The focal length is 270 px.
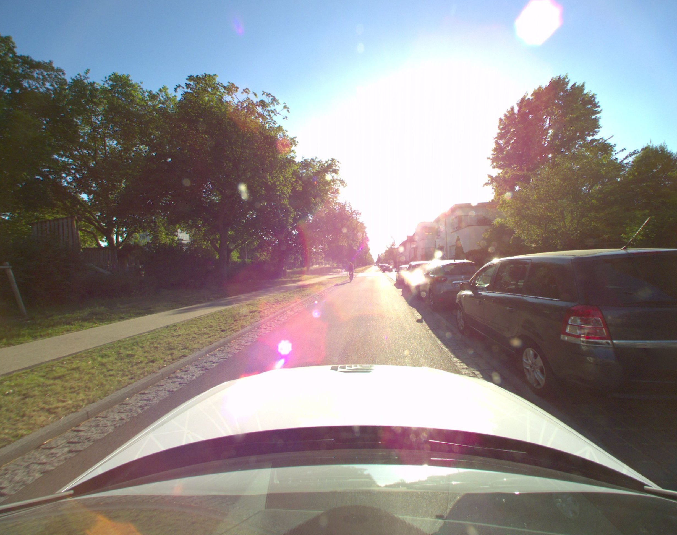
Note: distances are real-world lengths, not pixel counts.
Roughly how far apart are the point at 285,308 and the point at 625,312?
331 inches

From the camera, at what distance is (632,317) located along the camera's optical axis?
2.23 meters

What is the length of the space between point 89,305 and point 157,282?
17.2 feet

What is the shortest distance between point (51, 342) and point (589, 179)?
15091 millimetres

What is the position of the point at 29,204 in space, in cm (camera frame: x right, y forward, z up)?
(-1823, 1657, 370)

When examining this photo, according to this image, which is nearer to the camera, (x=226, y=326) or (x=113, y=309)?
(x=226, y=326)

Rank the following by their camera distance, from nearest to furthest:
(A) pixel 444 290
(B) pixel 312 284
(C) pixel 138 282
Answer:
(A) pixel 444 290
(C) pixel 138 282
(B) pixel 312 284

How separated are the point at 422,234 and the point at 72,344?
5317 cm

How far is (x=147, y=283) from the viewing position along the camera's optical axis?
41.5ft

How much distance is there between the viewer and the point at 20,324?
6330 millimetres

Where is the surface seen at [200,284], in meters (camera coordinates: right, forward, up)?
(-8.06, 16.09, -0.98)

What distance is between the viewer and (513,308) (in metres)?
3.36

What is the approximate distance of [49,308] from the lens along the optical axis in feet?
26.0

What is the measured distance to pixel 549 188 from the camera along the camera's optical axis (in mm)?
9229

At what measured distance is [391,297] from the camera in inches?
462

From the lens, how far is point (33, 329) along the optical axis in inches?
242

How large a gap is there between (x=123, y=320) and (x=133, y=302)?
7.29ft

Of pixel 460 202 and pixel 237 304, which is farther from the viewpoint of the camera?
pixel 460 202

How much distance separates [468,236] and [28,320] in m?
28.4

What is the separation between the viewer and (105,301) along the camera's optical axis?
32.6 feet

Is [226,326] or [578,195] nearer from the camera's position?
[226,326]

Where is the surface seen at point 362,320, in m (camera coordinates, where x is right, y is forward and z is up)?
(0.65, 7.23, -1.39)

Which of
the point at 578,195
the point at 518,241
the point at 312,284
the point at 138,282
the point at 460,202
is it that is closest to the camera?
the point at 578,195
